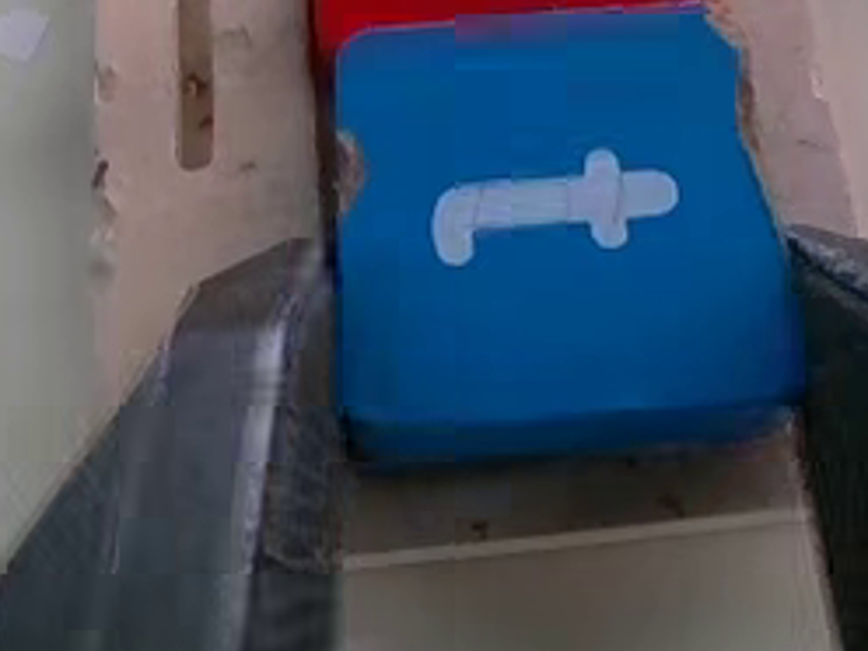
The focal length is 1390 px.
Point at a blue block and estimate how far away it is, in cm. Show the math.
Pixel: (561, 243)
Endpoints: (542, 14), (576, 450)
Size in pixels = √((576 − 542)² + (450 − 14)²) = 437 px
Actual size ≈ 3.2 cm
Distance from the camera = focal length × actual size ÷ size in pixels = 1390 × 3.2 ÷ 437 = 10.2 cm
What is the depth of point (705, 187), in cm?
9.6
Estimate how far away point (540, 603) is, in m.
0.104
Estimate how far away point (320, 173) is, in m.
0.109
